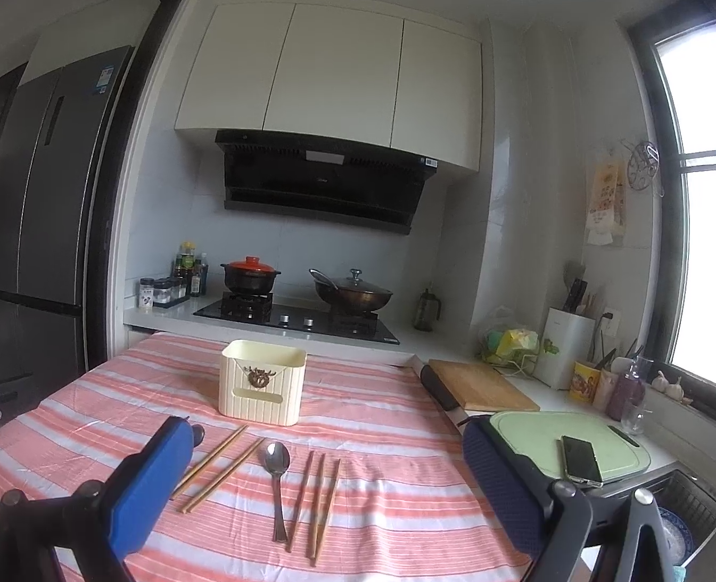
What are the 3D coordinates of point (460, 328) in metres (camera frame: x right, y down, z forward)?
(0.406, 0.143, 1.247)

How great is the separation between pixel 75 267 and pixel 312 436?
101.2 centimetres

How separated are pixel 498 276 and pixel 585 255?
0.361m

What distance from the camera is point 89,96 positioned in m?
0.764

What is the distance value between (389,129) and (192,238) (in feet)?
3.452

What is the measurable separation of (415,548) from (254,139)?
1.301 meters

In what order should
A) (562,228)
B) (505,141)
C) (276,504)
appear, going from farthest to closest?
1. (505,141)
2. (562,228)
3. (276,504)

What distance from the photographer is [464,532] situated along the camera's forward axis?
1.132ft

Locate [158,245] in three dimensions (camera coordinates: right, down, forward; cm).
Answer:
(-80.2, -20.2, 114.9)

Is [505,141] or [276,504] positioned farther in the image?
[505,141]

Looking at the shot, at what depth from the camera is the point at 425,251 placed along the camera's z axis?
1.617 metres

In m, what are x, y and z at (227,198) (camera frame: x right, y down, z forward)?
(-0.593, -0.440, 1.387)

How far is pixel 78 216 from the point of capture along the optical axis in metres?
0.813

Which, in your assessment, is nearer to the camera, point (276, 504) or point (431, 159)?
point (276, 504)

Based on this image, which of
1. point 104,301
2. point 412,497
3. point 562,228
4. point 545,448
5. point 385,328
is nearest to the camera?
point 412,497

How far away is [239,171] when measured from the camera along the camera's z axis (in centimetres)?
129.9

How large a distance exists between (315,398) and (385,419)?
16.9 cm

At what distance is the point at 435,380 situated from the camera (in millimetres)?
827

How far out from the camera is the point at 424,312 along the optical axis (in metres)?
1.510

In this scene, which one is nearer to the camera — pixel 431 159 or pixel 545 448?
pixel 545 448

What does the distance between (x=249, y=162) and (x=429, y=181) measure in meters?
0.871

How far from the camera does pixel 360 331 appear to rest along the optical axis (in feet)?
4.016

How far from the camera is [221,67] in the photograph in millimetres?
1055
